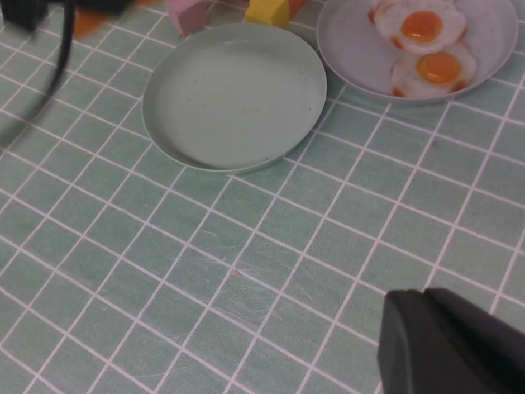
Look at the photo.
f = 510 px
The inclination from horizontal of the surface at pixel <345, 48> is 4°.
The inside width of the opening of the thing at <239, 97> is 172mm.
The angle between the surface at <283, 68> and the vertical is 85°.
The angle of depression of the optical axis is 60°.
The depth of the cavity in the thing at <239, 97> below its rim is 14mm.
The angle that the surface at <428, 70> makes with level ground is 6°.
